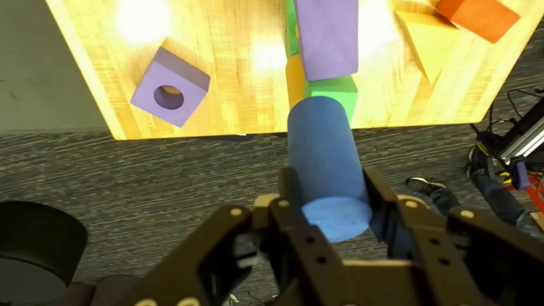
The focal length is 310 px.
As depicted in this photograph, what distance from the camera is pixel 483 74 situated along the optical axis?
451mm

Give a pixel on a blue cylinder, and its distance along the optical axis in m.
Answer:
(323, 145), 0.166 m

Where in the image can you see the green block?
(340, 91)

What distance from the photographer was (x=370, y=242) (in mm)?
3151

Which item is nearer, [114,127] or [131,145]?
[114,127]

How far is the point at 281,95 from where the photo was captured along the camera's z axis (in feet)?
1.518

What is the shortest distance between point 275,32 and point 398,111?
23.4 centimetres

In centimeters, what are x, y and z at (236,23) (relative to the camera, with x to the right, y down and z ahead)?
(-4.4, -16.1, 38.7)

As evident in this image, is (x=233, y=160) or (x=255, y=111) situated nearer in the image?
(x=255, y=111)

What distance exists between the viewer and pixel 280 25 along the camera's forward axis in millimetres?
391

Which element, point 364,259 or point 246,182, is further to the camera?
point 364,259

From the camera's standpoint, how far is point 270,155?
7.014 feet

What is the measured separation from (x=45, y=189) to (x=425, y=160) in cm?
281.2

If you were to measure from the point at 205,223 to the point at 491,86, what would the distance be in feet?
1.698

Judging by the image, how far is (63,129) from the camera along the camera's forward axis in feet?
6.002

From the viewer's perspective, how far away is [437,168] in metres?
2.268

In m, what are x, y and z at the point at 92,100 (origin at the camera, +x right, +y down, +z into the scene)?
(-0.976, -0.288, 1.688)

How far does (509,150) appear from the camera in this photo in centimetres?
72.3

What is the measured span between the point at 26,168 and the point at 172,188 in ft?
3.290
